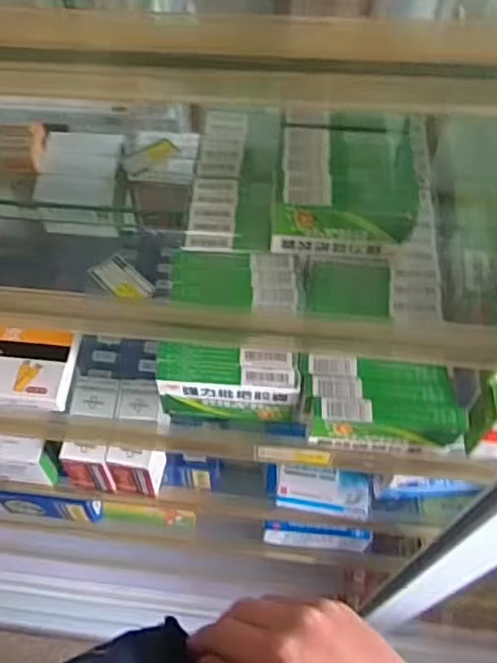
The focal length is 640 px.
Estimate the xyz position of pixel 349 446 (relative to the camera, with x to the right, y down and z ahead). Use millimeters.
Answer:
(90, 103, 583)

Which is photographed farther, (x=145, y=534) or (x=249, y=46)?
(x=145, y=534)

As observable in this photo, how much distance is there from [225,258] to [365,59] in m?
0.45

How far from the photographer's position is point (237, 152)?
69.5cm

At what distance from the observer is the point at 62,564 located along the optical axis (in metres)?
1.25

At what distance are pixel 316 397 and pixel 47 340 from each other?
0.885ft

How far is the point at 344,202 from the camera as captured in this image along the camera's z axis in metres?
0.57

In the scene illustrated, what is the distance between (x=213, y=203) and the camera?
0.66 metres

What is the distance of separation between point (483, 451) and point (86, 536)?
820mm

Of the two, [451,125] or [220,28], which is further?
[220,28]

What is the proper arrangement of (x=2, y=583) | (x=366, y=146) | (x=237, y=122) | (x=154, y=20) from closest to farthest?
(x=366, y=146) < (x=237, y=122) < (x=154, y=20) < (x=2, y=583)

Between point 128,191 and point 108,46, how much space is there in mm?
220

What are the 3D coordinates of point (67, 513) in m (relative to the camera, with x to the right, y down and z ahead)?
(-0.259, 0.261, 0.895)

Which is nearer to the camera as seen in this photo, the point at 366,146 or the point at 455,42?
the point at 366,146

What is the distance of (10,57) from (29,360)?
1.853ft

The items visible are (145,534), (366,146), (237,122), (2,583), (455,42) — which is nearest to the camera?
(366,146)

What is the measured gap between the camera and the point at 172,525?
3.712ft

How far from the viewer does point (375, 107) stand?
2.941 ft

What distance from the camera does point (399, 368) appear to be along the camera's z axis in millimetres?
564

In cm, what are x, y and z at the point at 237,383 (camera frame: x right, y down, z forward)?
(-1.1, 4.5, 55.5)

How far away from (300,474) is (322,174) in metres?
0.36

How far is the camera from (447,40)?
2.699 ft

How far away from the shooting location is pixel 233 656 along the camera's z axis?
1.245 ft
